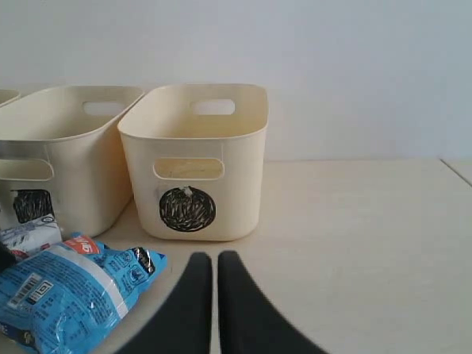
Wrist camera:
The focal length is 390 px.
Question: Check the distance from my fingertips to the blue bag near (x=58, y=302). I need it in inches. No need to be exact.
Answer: 10 inches.

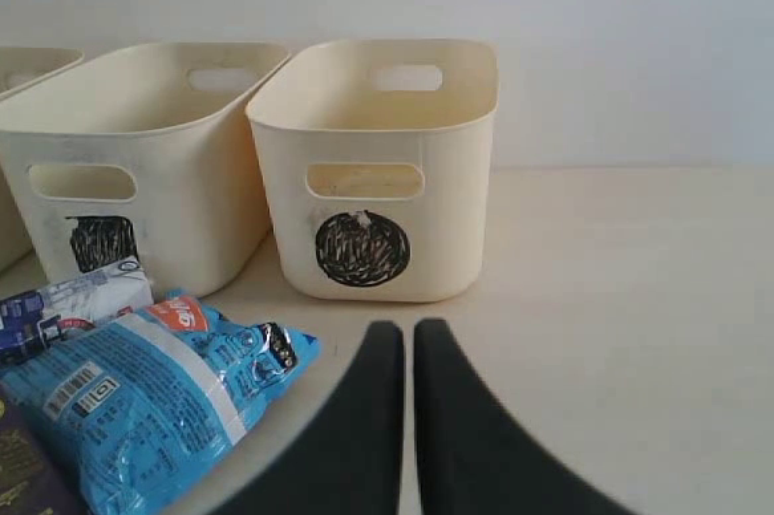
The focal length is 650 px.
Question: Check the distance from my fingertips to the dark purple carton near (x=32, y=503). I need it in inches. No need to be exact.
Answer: 11 inches.

